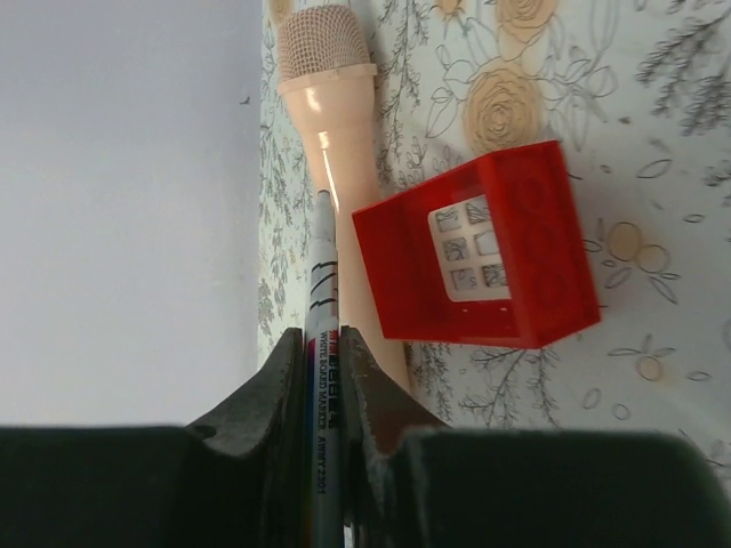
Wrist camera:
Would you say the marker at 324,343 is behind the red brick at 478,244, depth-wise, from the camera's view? no
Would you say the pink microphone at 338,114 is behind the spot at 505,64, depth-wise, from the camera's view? yes
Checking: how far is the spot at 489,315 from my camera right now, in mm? about 212mm
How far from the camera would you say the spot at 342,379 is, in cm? about 10cm
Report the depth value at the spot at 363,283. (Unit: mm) about 261mm
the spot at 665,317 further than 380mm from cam no
